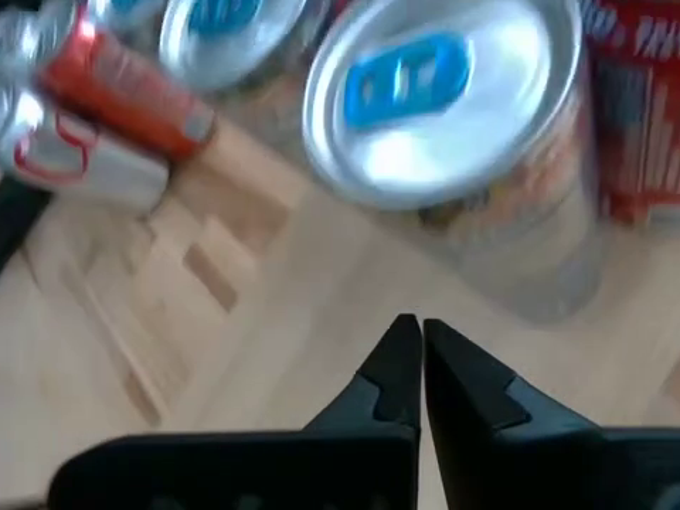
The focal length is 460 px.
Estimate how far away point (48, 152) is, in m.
0.311
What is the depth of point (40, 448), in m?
0.379
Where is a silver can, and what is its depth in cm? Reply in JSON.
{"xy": [30, 136], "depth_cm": 30.0}
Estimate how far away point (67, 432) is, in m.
0.369
